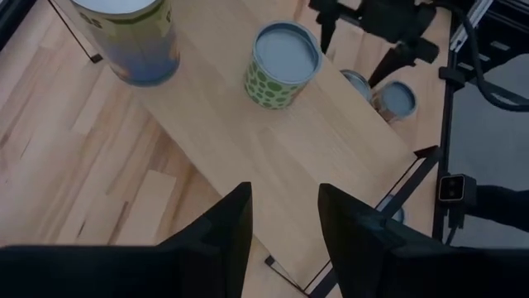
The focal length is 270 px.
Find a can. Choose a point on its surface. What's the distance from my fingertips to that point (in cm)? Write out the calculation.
Where the fingertips would meet: at (291, 198), depth ≈ 11.0 cm
Can: at (287, 57), depth ≈ 24.1 cm
Forward = object depth - fingertip depth = 24.1 - 11.0 = 13.1 cm
Right of the fingertips ≈ 0.9 cm
Down from the fingertips ≈ -10.4 cm
Total distance = √(forward² + right² + down²) = √(13.1² + 0.9² + (-10.4)²) = 16.8 cm
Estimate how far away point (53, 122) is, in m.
0.367
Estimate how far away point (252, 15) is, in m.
0.309
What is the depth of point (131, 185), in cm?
36.9
